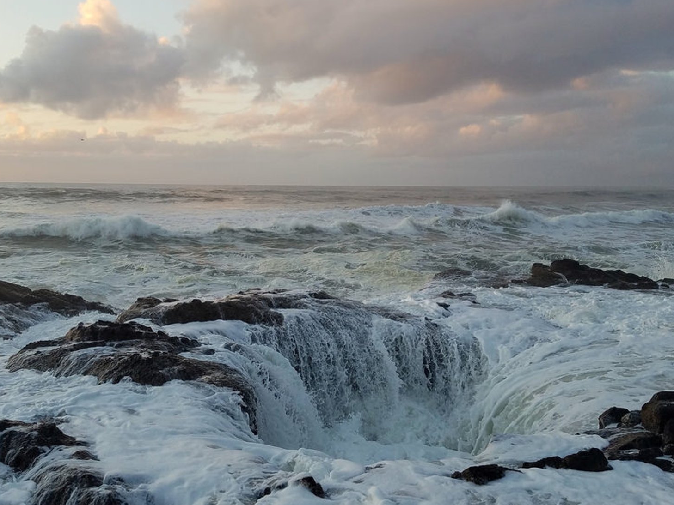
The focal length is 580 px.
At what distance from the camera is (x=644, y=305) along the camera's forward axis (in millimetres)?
13517

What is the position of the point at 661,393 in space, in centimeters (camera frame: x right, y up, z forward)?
(382, -167, 721)

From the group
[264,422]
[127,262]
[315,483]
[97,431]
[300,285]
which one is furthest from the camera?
[127,262]

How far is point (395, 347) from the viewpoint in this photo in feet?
35.0

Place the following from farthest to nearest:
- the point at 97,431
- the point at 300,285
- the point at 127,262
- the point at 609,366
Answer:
1. the point at 127,262
2. the point at 300,285
3. the point at 609,366
4. the point at 97,431

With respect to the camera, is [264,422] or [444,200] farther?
[444,200]

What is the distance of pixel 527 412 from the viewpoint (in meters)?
8.54

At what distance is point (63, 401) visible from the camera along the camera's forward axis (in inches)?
262

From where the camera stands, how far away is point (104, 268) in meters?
19.5

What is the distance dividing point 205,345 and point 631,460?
19.0 ft

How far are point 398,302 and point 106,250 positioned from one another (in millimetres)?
14962

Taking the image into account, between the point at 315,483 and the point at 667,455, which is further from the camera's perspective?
the point at 667,455

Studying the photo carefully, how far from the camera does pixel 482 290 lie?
15.0 meters

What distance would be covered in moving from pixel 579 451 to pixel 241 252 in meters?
19.8

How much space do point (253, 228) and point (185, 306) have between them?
21.1 meters

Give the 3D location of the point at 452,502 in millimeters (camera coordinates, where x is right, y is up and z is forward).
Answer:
(927, -2020, 4868)

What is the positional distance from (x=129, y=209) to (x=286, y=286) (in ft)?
98.4

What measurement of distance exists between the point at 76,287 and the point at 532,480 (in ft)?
46.4

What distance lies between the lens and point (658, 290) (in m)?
15.3

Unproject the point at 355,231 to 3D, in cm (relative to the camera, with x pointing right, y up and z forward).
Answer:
(101, 117, 3234)

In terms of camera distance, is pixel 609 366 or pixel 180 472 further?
pixel 609 366

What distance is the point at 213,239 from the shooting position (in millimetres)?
28142

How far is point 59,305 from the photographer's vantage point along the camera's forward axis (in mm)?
12215
